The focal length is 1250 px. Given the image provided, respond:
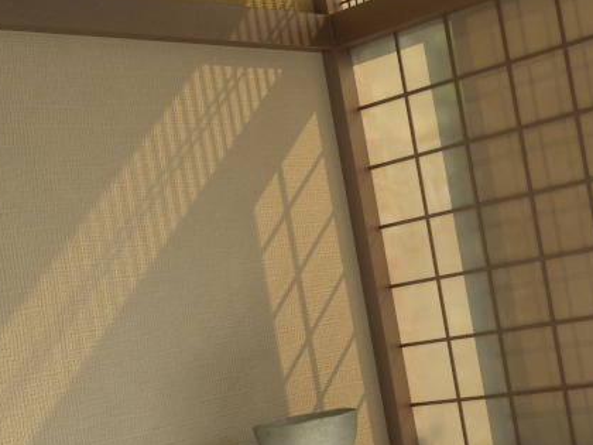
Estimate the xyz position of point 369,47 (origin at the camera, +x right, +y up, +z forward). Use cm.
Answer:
(30, 72, 520)

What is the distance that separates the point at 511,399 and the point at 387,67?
144cm

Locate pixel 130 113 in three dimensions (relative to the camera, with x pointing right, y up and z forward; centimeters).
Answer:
(-57, 37, 449)

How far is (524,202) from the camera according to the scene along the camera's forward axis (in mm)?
4710

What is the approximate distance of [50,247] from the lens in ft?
13.6

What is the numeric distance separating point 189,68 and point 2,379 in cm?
140

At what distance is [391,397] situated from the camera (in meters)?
5.11

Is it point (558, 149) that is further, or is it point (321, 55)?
point (321, 55)

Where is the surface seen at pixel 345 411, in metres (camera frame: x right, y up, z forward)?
(0.17, -0.66, 4.34)

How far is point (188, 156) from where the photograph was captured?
15.2 feet

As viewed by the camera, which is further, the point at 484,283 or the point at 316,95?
the point at 316,95

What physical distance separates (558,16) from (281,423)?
178cm

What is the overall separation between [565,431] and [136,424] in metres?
1.60

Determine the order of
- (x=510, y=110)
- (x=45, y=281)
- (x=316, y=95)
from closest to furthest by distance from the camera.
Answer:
(x=45, y=281) < (x=510, y=110) < (x=316, y=95)

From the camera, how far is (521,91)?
4691mm

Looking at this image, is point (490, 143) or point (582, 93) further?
point (490, 143)

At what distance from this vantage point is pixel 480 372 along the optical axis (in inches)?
193

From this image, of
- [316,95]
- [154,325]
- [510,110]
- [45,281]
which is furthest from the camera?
[316,95]

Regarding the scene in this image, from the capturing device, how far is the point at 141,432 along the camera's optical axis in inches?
168

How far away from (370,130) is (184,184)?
0.97m

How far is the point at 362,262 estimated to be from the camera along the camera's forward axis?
17.0 feet

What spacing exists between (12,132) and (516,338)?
1.99 meters

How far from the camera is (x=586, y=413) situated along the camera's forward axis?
4.57 meters
